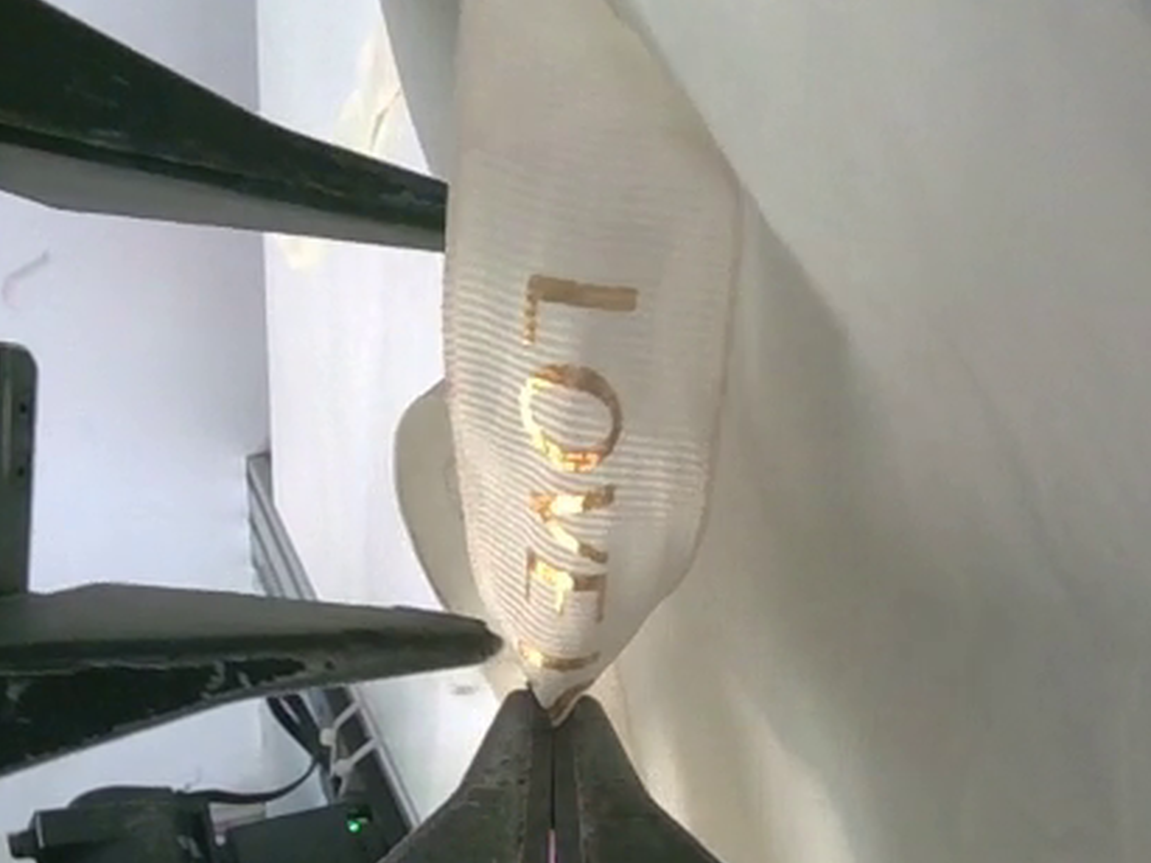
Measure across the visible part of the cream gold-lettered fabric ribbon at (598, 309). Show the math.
Physical size ≈ 2.8 cm
Edges: (447, 300), (726, 317)
Apparent size = sqrt((726 - 447)^2 + (317 - 300)^2) = 280 px
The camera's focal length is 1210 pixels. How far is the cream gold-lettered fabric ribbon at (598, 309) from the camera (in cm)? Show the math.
Distance = focal length * physical size / apparent size = 1210 * 2.8 / 280 = 12.1 cm
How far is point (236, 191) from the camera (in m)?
0.14
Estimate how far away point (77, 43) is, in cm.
13.4
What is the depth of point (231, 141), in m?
0.14
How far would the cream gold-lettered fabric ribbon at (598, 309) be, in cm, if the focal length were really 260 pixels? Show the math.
Distance = focal length * physical size / apparent size = 260 * 2.8 / 280 = 2.6 cm
